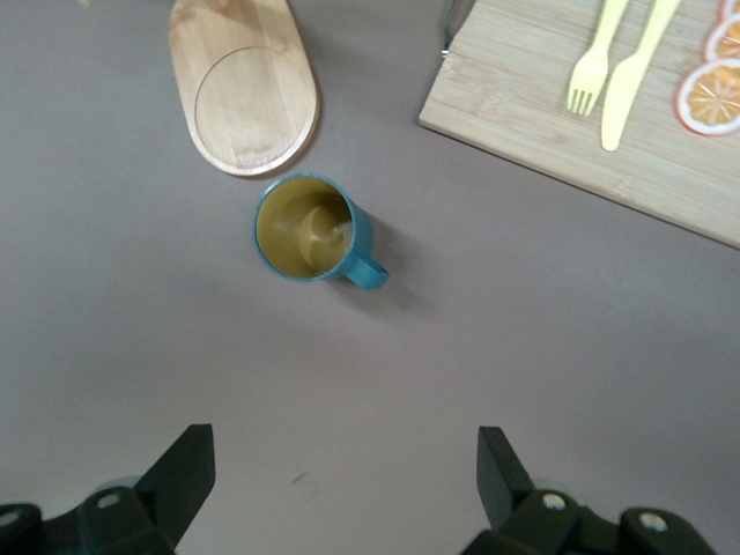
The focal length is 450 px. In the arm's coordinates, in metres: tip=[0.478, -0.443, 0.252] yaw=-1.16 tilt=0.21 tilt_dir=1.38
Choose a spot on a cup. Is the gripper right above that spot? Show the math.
Cup: pixel (312, 234)
Where the gripper would land: (411, 356)
Offset right in the image ≈ -0.092 m
Offset up in the image ≈ 0.117 m
Image right, in the arm's axes = (cos(yaw), sin(yaw)) = (cos(-1.16), sin(-1.16)) = (0.399, -0.917)
Image up, in the arm's axes = (-sin(yaw), cos(yaw)) = (0.917, 0.399)
Move = offset right * image right + offset up * image up = -0.092 * (0.399, -0.917) + 0.117 * (0.917, 0.399) = (0.071, 0.131) m
Goal = tip + move = (0.478, -0.443) + (0.071, 0.131) = (0.549, -0.312) m
Distance to move = sqrt(0.071^2 + 0.131^2) = 0.149 m
Lined up (within 0.02 m)? 0.149 >= 0.02, so no
